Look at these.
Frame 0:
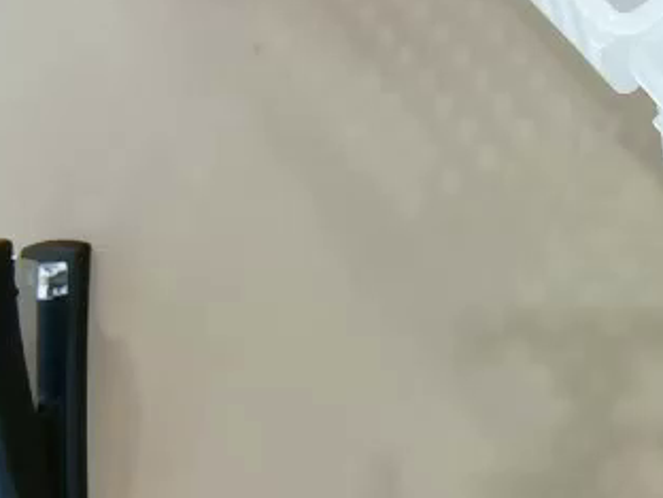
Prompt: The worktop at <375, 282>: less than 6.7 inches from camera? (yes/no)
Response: no

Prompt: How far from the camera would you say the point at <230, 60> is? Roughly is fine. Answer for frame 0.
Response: 12 inches

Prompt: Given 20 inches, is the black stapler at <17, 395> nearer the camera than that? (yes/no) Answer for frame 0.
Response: yes

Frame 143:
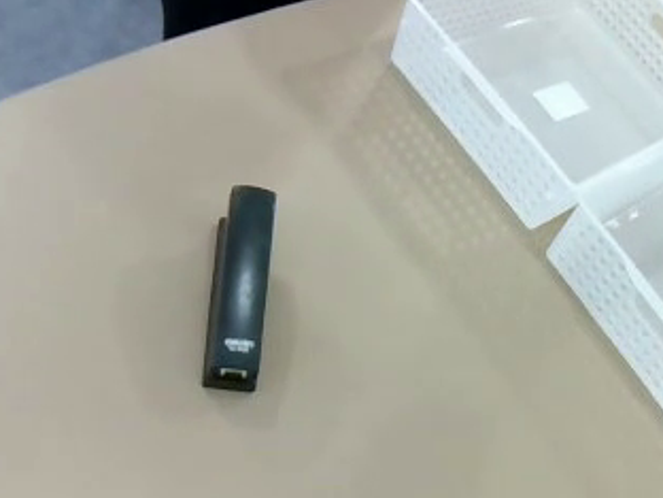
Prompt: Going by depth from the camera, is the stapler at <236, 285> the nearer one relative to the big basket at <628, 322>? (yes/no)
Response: yes

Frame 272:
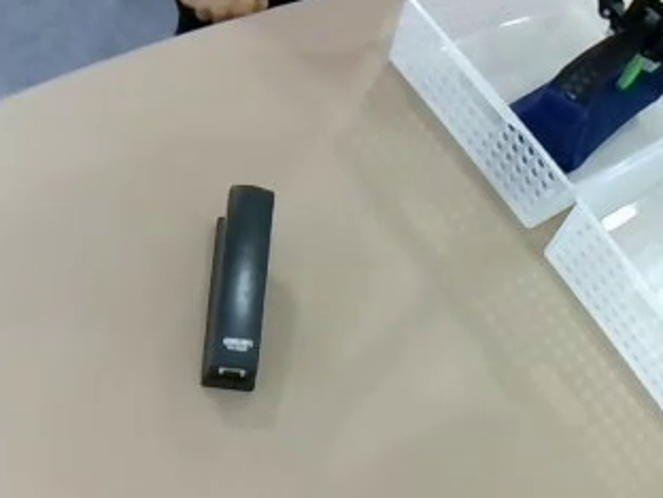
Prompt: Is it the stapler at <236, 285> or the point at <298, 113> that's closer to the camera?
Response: the stapler at <236, 285>

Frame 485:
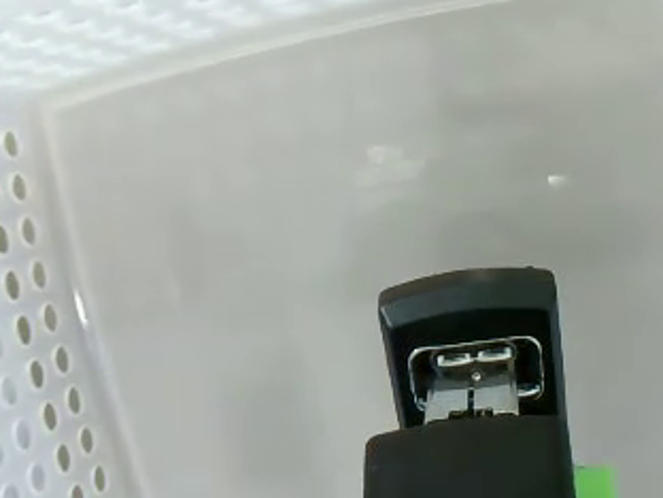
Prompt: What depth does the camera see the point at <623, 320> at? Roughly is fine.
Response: 7 inches

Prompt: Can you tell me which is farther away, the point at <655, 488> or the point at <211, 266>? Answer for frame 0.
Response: the point at <211, 266>

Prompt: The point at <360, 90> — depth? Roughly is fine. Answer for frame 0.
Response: 11 inches

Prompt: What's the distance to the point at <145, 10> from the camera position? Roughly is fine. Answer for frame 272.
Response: 73 inches

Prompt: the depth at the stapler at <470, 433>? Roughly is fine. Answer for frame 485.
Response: 4 inches

